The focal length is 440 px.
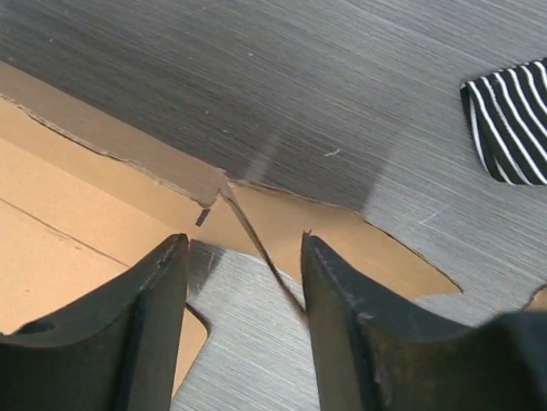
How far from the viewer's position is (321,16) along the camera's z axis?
13.17 inches

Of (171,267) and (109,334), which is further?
(171,267)

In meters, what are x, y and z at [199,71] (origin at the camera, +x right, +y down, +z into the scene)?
(-0.061, -0.109, 0.350)

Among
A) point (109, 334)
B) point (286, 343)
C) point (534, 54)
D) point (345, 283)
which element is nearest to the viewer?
point (109, 334)

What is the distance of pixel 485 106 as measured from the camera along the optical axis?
0.322 m

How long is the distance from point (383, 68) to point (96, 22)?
239mm

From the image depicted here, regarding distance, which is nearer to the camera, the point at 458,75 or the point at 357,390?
the point at 357,390

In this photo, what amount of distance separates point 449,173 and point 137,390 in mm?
312

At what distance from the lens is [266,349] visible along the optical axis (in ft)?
1.252

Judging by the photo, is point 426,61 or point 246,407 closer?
point 426,61

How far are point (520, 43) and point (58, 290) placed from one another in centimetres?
43.3

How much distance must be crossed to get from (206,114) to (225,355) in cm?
21.0

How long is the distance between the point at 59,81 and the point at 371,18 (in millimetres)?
265

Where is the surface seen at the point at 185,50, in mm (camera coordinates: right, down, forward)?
(-72, -126, 348)

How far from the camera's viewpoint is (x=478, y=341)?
43 mm

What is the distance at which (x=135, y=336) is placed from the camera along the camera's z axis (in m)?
0.083

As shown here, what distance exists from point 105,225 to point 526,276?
1.132ft

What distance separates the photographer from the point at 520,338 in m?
0.037

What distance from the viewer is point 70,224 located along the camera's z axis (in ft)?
1.239

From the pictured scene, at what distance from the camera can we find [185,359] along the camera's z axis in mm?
389

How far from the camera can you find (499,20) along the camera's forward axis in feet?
1.058

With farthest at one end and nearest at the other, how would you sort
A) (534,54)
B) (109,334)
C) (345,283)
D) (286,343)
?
(286,343) → (534,54) → (345,283) → (109,334)

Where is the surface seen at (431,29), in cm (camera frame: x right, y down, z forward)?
(11.9, -13.2, 32.8)
